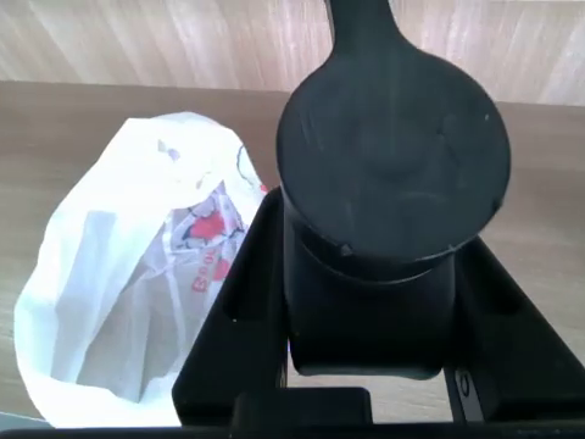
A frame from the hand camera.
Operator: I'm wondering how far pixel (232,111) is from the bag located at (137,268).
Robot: A straight line from the bag located at (137,268) to pixel (232,111) would be 27.5 centimeters long.
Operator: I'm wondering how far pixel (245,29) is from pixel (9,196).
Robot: A straight line from pixel (9,196) to pixel (245,29) would be 39.8 centimeters long.
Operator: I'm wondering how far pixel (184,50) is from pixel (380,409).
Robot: A straight line from pixel (380,409) to pixel (184,50) would be 51.6 centimeters long.
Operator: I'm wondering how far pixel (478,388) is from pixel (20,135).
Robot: A straight line from pixel (20,135) to pixel (478,388) would be 74.2 centimeters long.
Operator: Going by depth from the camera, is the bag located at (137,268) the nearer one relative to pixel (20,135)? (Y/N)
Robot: Y.
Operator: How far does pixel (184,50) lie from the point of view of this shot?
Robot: The estimated depth of pixel (184,50) from the camera is 56.5 centimeters.
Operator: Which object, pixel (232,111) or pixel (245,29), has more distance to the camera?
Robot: Between pixel (232,111) and pixel (245,29), the object deeper in the scene is pixel (232,111).
